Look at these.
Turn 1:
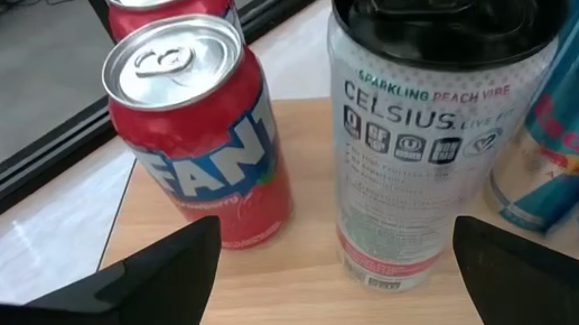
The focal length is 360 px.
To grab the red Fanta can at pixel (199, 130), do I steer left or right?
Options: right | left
left
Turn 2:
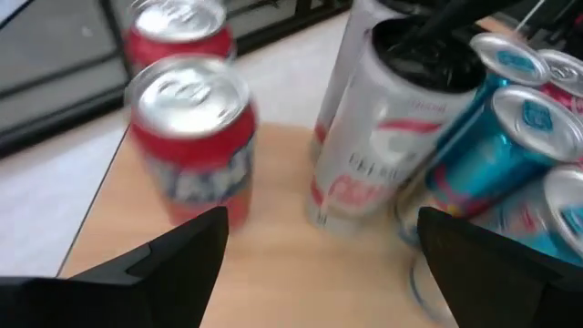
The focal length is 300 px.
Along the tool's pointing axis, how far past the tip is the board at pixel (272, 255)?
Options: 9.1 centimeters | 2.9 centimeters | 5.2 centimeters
9.1 centimeters
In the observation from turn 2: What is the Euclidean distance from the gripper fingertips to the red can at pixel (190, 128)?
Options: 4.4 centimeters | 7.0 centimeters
7.0 centimeters
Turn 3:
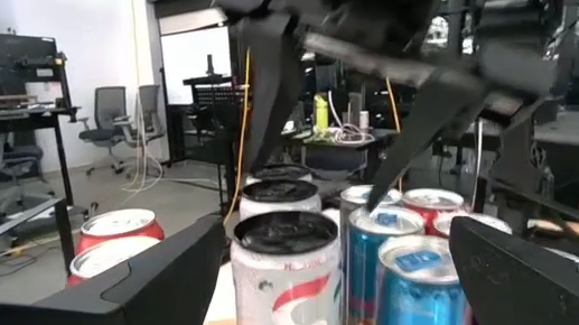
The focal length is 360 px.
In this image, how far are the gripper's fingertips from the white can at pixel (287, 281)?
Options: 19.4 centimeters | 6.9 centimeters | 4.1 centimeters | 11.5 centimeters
6.9 centimeters
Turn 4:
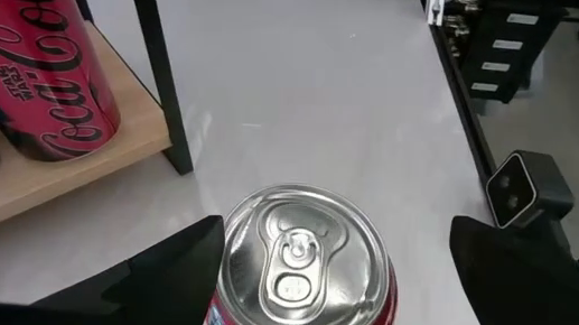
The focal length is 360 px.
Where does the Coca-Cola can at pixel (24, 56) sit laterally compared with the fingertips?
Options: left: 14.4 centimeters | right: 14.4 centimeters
left: 14.4 centimeters
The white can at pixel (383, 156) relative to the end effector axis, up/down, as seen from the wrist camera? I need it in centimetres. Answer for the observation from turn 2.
up: 0.6 centimeters
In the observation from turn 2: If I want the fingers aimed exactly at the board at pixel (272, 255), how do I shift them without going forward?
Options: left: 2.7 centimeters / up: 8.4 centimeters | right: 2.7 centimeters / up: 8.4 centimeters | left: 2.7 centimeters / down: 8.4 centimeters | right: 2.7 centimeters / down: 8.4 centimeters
left: 2.7 centimeters / down: 8.4 centimeters
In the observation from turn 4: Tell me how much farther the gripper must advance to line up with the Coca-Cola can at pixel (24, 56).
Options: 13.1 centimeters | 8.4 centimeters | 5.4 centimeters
8.4 centimeters
